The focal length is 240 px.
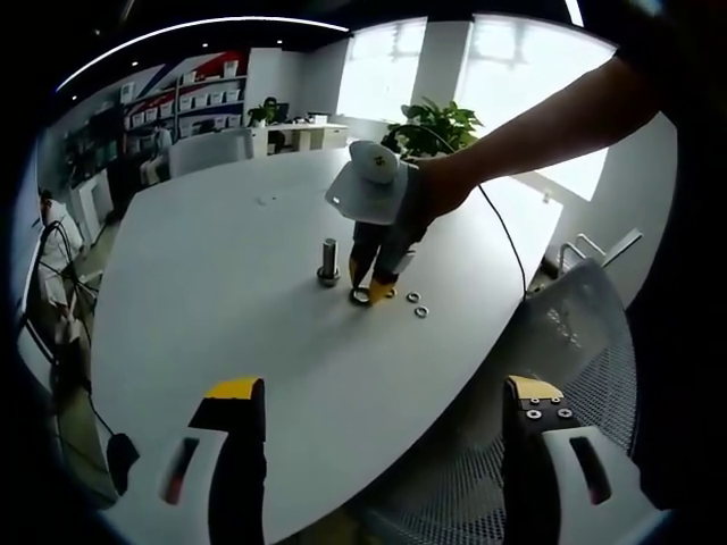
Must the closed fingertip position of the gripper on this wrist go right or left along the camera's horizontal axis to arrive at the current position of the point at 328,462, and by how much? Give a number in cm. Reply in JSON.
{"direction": "left", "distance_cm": 4.4}

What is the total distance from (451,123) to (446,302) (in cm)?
84.0

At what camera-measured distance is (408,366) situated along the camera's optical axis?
0.836 ft

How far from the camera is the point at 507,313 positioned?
345 millimetres

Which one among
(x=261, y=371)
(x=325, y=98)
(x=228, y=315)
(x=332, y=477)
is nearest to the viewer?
(x=332, y=477)

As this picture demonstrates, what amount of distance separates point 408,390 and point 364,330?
9.0cm

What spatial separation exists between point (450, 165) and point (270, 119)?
3674 mm

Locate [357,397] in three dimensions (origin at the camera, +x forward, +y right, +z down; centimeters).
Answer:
(21.7, -1.8, 11.9)

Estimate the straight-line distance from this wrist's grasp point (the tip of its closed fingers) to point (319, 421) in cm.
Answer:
12.0

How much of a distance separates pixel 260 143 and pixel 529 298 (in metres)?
2.815

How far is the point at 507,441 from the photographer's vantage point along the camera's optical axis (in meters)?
0.069

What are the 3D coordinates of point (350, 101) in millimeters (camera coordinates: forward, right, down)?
(3248, -424, -2970)

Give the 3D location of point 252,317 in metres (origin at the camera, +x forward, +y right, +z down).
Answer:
(0.271, -0.154, 0.050)

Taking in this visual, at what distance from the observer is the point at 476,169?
22.5cm

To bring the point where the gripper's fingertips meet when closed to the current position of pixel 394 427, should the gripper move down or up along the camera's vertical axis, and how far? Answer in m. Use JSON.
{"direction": "down", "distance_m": 0.083}

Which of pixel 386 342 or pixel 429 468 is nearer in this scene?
pixel 429 468

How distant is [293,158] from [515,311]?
1.052 meters

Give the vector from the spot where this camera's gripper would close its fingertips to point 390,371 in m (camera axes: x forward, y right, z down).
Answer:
(0.131, 0.012, 0.043)

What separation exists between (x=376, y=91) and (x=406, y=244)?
3.852m

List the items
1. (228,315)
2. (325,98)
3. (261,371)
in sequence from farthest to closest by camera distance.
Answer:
(325,98) > (228,315) > (261,371)

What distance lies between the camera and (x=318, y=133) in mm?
2943

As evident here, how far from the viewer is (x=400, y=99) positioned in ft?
8.907

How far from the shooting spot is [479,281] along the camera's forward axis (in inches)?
15.94

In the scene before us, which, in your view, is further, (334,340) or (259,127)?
(259,127)

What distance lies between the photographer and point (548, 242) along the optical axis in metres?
0.654

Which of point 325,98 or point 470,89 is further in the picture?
point 325,98

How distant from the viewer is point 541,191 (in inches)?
78.03
